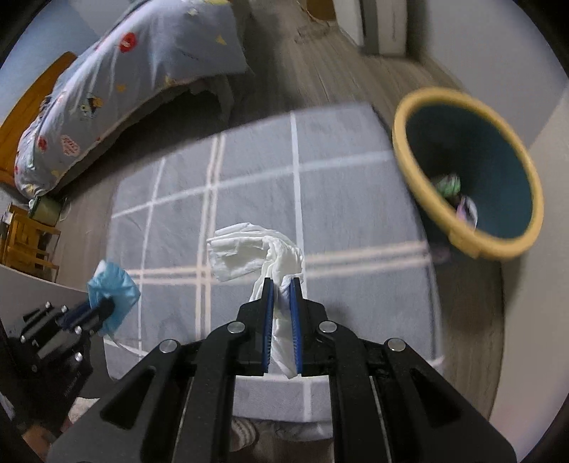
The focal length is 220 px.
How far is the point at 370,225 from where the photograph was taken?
0.728 ft

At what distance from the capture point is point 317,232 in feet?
0.778

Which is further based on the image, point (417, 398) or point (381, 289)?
point (381, 289)

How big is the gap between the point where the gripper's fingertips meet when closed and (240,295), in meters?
0.123

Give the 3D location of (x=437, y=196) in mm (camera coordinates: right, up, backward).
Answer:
(157, 36, -177)

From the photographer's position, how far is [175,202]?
12.21 inches

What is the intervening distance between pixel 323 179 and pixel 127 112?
0.823 m

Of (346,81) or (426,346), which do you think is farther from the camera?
(346,81)

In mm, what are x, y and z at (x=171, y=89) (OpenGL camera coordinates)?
(-383, 497, -566)

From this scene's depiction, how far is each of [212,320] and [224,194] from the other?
0.543 ft

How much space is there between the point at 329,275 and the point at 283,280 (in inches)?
4.01

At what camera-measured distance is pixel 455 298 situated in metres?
0.348

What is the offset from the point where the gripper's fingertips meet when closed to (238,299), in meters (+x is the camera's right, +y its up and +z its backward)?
(-0.050, -0.039, -0.107)

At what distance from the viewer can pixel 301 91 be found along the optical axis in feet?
2.138

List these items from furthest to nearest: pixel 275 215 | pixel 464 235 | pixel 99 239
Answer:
pixel 99 239
pixel 275 215
pixel 464 235

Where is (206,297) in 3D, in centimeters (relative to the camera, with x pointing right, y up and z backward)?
(-9.1, -7.8, -24.7)

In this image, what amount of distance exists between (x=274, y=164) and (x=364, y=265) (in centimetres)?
17.2

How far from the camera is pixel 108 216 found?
716mm

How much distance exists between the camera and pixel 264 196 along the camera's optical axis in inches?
10.66

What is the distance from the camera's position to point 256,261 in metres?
0.150

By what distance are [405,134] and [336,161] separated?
3.74 inches

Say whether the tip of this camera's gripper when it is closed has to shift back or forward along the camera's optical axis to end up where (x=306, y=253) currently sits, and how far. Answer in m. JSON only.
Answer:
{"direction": "forward", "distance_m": 0.104}

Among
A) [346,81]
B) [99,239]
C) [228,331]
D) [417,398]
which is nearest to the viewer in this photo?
[417,398]

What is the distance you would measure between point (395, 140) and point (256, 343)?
0.247 metres

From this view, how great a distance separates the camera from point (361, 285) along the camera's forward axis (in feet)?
0.676

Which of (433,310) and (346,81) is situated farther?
(346,81)

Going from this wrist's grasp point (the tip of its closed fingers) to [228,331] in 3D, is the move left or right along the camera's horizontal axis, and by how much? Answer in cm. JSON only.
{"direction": "left", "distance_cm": 2.1}
